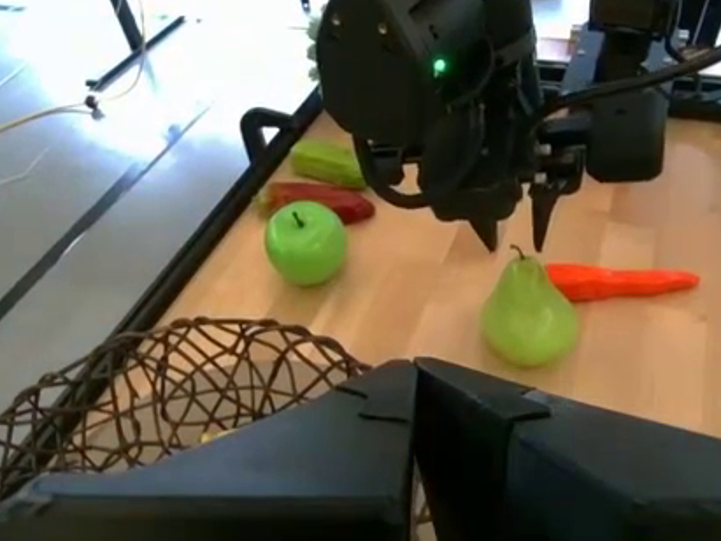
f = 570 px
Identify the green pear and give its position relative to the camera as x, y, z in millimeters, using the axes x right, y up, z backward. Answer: (144, -20, -469)
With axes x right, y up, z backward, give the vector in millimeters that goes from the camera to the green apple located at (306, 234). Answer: (-47, 58, -559)
